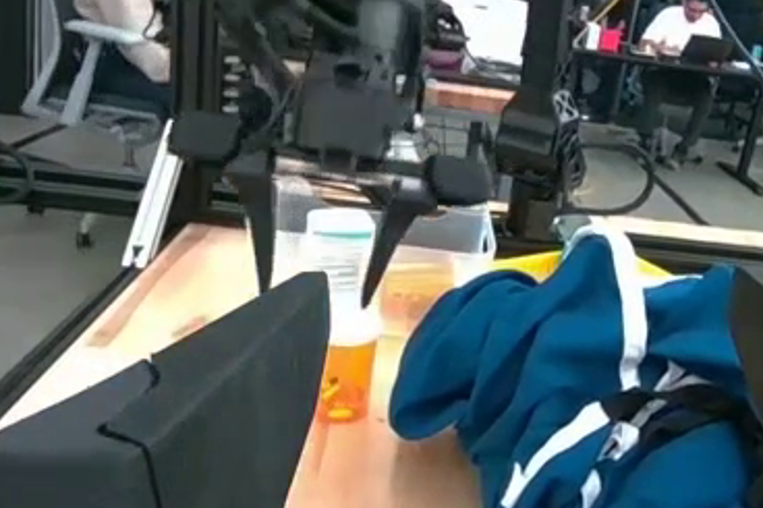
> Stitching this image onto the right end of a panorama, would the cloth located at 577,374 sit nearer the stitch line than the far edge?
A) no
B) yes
A
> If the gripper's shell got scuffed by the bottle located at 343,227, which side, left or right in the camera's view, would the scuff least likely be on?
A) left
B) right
B
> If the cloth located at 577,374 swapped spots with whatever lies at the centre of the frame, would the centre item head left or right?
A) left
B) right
B
